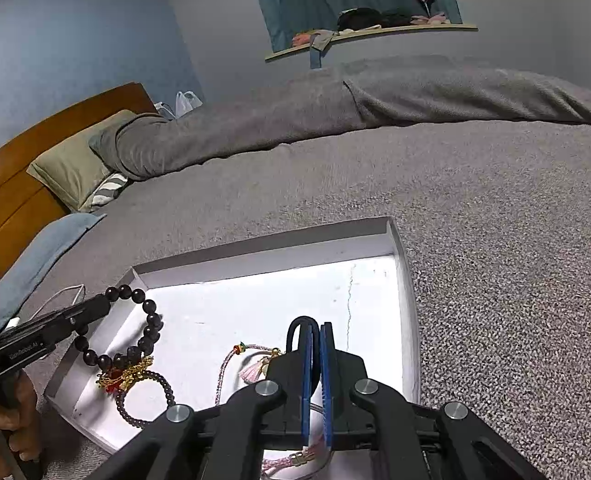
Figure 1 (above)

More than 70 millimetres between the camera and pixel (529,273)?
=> yes
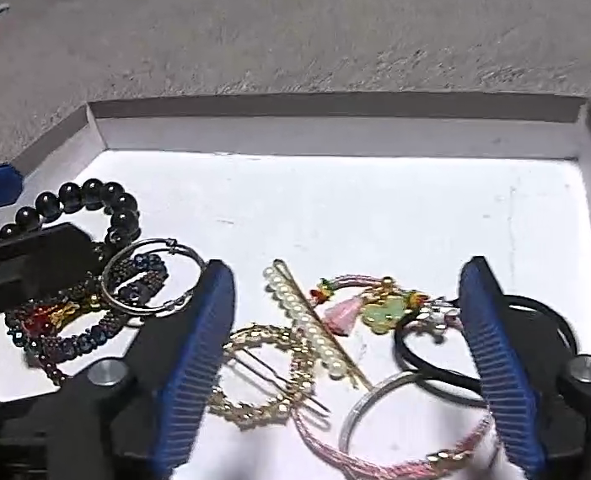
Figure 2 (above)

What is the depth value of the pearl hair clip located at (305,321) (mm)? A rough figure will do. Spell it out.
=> one hundred eighty-nine millimetres
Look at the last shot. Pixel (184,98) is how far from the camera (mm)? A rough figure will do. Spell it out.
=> two hundred seventy-seven millimetres
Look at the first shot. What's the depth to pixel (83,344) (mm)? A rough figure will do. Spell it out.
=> one hundred eighty-two millimetres
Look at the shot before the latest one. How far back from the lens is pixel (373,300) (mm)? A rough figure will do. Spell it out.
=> one hundred eighty-two millimetres
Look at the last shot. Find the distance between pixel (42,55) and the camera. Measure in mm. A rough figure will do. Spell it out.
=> five hundred five millimetres
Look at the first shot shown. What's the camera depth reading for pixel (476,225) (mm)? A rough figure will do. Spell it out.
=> two hundred eleven millimetres
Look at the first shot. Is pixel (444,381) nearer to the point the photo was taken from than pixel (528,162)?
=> yes
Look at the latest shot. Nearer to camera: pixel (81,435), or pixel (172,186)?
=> pixel (81,435)
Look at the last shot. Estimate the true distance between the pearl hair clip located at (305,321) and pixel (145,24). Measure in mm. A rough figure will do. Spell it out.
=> four hundred forty-eight millimetres
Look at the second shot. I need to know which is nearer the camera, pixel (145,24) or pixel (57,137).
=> pixel (57,137)
